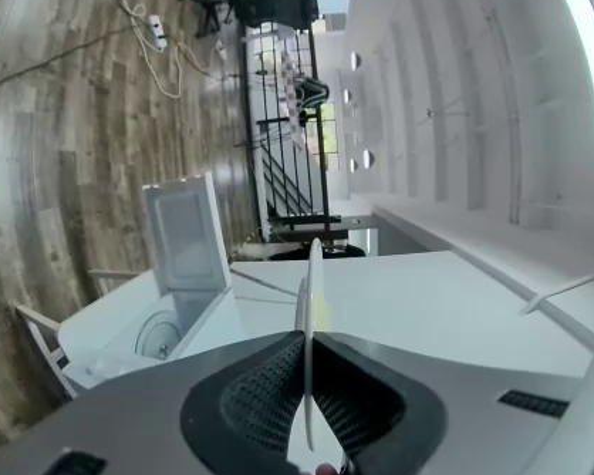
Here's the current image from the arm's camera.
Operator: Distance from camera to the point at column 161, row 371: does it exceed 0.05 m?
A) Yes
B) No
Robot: A)
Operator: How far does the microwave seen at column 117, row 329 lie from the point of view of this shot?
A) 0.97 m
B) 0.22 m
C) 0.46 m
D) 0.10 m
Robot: C)
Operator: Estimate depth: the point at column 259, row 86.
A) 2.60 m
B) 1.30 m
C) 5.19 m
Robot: A)
